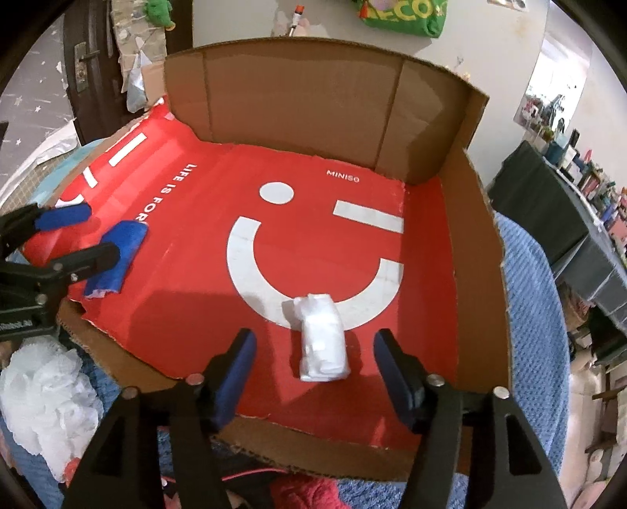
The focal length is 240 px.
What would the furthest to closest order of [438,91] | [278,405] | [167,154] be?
[167,154] → [438,91] → [278,405]

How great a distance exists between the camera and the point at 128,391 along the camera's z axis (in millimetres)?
59

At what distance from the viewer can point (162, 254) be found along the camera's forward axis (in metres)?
0.16

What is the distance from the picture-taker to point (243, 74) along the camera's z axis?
0.599 ft

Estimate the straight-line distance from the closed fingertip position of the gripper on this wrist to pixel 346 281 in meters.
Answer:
0.05

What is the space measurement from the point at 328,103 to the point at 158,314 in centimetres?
23.7

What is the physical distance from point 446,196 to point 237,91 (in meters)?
0.24

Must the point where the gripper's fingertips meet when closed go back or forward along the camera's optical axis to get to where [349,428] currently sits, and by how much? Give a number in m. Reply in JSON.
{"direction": "back", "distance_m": 0.019}

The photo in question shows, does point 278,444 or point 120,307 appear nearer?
point 278,444

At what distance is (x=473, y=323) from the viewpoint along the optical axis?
0.11m

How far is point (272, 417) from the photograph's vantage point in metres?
0.11

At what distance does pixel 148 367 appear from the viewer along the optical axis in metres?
0.11

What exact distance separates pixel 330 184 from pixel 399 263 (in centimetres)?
10.5

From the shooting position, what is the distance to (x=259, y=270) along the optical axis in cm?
16.4

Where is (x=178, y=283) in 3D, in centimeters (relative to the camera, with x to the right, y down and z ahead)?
(-9.6, 0.8, 15.1)

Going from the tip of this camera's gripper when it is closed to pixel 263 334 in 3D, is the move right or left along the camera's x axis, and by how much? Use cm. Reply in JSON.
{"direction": "left", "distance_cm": 3.2}

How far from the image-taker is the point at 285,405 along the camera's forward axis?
11.7cm

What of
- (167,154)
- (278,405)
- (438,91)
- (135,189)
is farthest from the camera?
(167,154)

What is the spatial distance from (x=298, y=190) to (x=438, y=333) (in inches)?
6.69

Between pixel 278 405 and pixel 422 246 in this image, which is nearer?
pixel 278 405

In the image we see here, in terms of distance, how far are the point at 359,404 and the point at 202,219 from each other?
7.20 inches

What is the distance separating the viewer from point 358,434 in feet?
0.36

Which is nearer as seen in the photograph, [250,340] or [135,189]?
[250,340]

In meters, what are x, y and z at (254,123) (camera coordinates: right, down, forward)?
(-0.069, -0.171, 0.233)

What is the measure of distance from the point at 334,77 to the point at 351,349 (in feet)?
0.76

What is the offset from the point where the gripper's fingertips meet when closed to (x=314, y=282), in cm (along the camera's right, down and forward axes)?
(-0.1, -2.9, 3.6)

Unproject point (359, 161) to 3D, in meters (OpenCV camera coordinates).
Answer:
(0.049, -0.121, 0.240)
